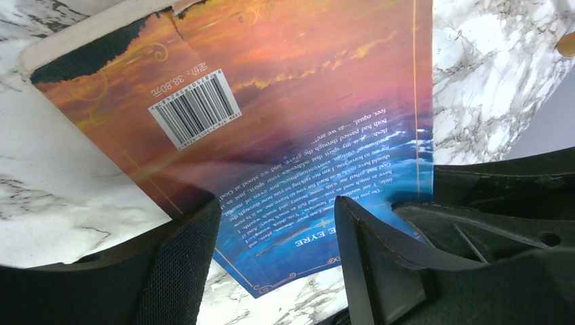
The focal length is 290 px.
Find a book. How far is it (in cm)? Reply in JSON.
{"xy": [250, 101], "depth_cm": 12.1}
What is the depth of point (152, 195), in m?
0.129
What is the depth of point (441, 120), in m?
0.315
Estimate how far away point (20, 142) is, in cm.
10.8
